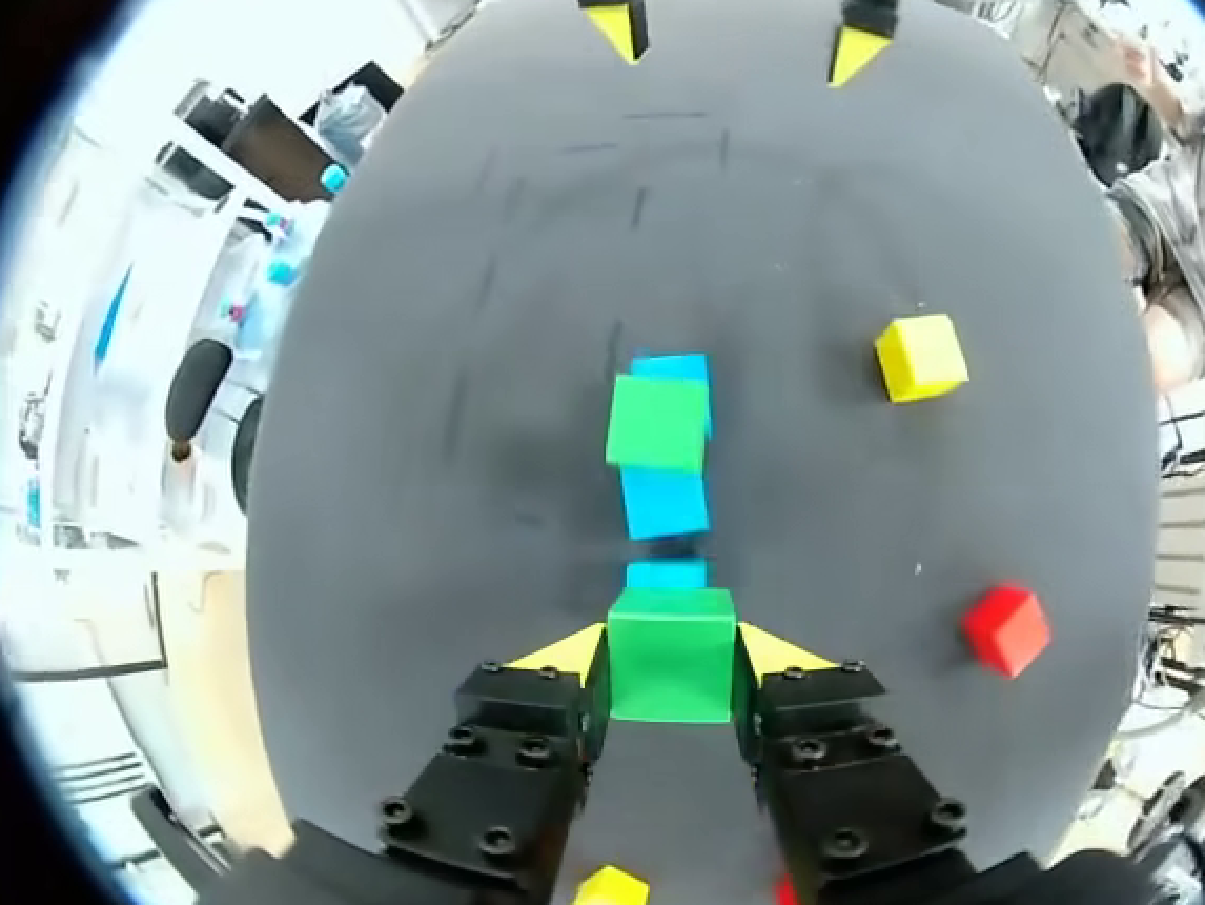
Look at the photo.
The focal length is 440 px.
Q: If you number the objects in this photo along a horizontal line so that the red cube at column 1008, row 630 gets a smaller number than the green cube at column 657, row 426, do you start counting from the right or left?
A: right
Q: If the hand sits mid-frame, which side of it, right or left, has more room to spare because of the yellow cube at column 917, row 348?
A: left
